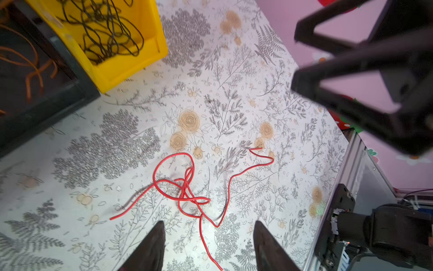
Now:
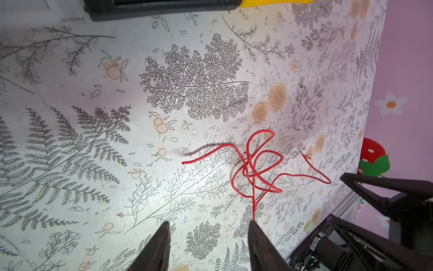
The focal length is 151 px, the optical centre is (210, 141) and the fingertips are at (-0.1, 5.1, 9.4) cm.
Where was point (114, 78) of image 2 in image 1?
[32, 186]
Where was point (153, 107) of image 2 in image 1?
[72, 189]
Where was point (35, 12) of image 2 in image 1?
out of view
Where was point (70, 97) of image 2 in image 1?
[1, 216]
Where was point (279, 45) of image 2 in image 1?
[167, 88]
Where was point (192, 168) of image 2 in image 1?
[130, 218]
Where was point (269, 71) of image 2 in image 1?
[168, 109]
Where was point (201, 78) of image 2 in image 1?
[106, 147]
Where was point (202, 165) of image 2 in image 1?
[140, 211]
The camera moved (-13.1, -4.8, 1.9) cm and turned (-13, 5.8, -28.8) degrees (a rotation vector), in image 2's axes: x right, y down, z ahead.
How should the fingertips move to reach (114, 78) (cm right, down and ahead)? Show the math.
Same point in image 1: (32, 186)
Lens distortion: small
Without the rotation = (32, 186) rotated by (13, -5.8, 28.8) degrees = (-6, 46)
Disparity in x = -6 − 114 = -120 px
Pixels from centre = -6 − 210 = -216 px
Depth = (focal length × move right − pixels from centre × move ahead) ÷ disparity = (151 × (-13.1) − (-216) × 1.9) ÷ (-120) = (-1978.1 − (-410.4)) ÷ (-120) = -1567.7 ÷ (-120) = 13.1 cm
Right of the camera ≈ -8.2 cm
Down from the camera ≈ -5.1 cm
Offset = (right, down, depth) − fingertips = (-8.2, -5.1, 13.1) − (-0.1, 5.1, 9.4) = (-8.1, -10.2, 3.7) cm
Would closing now pinch that exact spot? no
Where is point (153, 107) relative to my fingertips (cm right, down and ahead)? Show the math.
Same point in image 1: (72, 189)
Lens distortion: small
Without the rotation = (72, 189) rotated by (13, -5.8, 28.8) degrees = (42, 74)
Disparity in x = 42 − 153 = -111 px
Pixels from centre = 42 − 210 = -168 px
Depth = (focal length × move right − pixels from centre × move ahead) ÷ disparity = (151 × (-13.1) − (-168) × 1.9) ÷ (-111) = (-1978.1 − (-319.2)) ÷ (-111) = -1658.9 ÷ (-111) = 14.9 cm
Right of the camera ≈ -5.6 cm
Down from the camera ≈ -3.2 cm
Offset = (right, down, depth) − fingertips = (-5.6, -3.2, 14.9) − (-0.1, 5.1, 9.4) = (-5.5, -8.3, 5.5) cm
Would closing now pinch that exact spot? no
